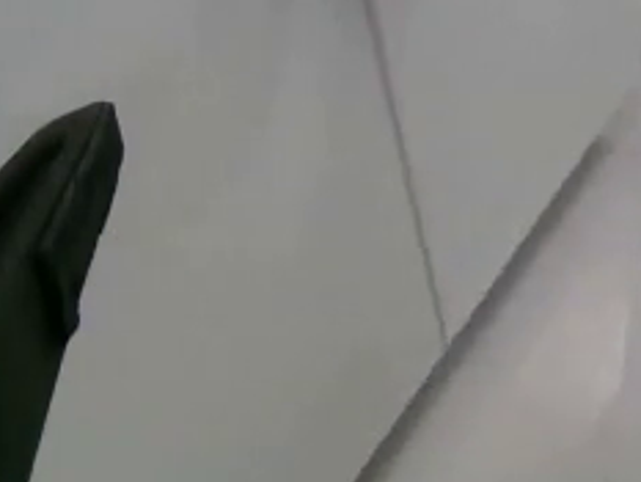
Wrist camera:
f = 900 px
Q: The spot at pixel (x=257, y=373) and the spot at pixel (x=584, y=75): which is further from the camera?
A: the spot at pixel (x=584, y=75)
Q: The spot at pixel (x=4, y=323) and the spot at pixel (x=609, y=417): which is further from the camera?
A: the spot at pixel (x=609, y=417)
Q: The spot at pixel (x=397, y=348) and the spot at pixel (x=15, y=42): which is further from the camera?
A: the spot at pixel (x=397, y=348)
